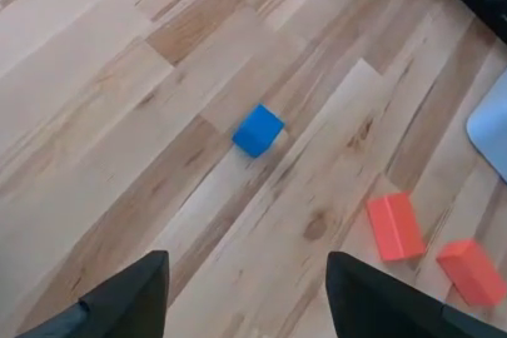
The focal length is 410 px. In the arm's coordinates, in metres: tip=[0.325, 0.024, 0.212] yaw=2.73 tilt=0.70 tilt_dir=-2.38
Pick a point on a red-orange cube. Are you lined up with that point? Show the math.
Red-orange cube: at (463, 261)
Spot straight below the gripper: (140, 304)
Gap right in the picture ≈ 0.304 m
Gap up in the picture ≈ 0.043 m
Picture right, in the arm's axes = (cos(yaw), sin(yaw)) = (cos(2.73), sin(2.73)) = (-0.916, 0.400)
Picture up, in the arm's axes = (-sin(yaw), cos(yaw)) = (-0.400, -0.916)
Move = gap right * picture right + gap up * picture up = 0.304 * (-0.916, 0.400) + 0.043 * (-0.400, -0.916) = (-0.296, 0.082) m
New position = tip + move = (0.325, 0.024) + (-0.296, 0.082) = (0.029, 0.106) m
Distance to move = sqrt((-0.296)^2 + 0.082^2) = 0.307 m
Lined up (within 0.02 m)? 0.307 >= 0.02, so no
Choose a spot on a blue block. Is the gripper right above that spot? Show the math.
Blue block: at (258, 130)
Spot straight below the gripper: (140, 304)
Gap right in the picture ≈ 0.089 m
Gap up in the picture ≈ 0.147 m
Picture right, in the arm's axes = (cos(yaw), sin(yaw)) = (cos(2.73), sin(2.73)) = (-0.916, 0.400)
Picture up, in the arm's axes = (-sin(yaw), cos(yaw)) = (-0.400, -0.916)
Move = gap right * picture right + gap up * picture up = 0.089 * (-0.916, 0.400) + 0.147 * (-0.400, -0.916) = (-0.140, -0.099) m
New position = tip + move = (0.325, 0.024) + (-0.140, -0.099) = (0.185, -0.075) m
Distance to move = sqrt((-0.140)^2 + (-0.099)^2) = 0.171 m
Lined up (within 0.02 m)? 0.171 >= 0.02, so no
